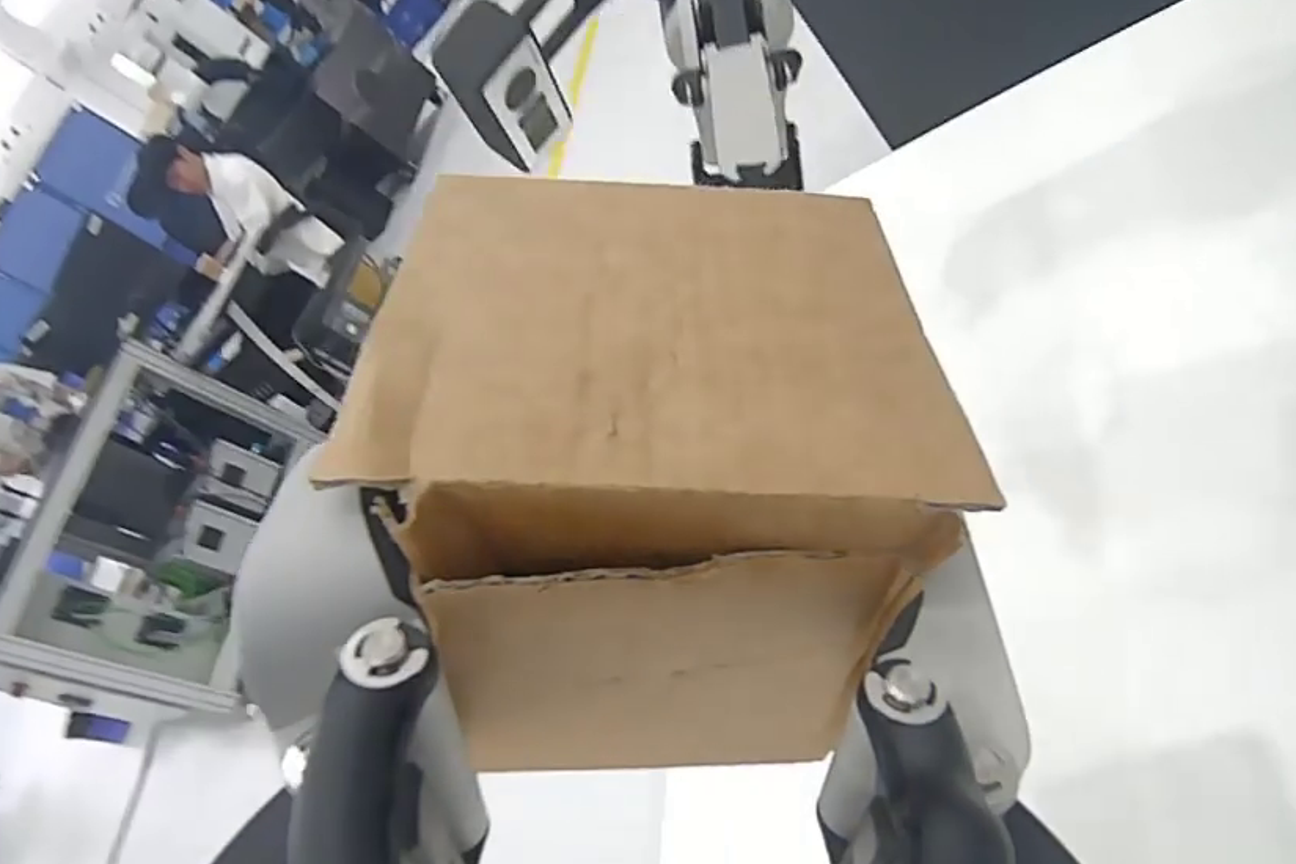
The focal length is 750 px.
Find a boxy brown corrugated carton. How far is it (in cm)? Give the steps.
Position in the image: (677, 443)
Opposite edges: (314, 473), (990, 473)
Apparent span = 990 - 314 = 676 px
True span ~ 8.1 cm
Distance from the camera = focal length * true span / apparent span = 750 * 8.1 / 676 = 9.0 cm
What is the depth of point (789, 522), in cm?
9.1
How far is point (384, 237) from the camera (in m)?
4.314
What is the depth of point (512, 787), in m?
1.706
